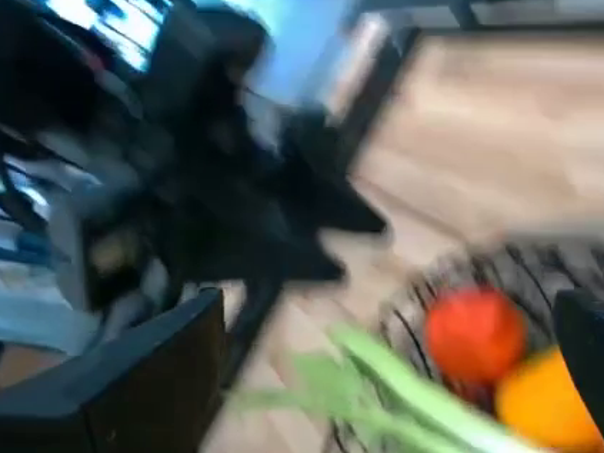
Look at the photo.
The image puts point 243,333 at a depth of 714 mm.
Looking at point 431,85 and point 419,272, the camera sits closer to point 419,272.
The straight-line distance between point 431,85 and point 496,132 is 156 mm.
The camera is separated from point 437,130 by 583 mm.
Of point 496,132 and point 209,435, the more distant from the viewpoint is point 209,435.
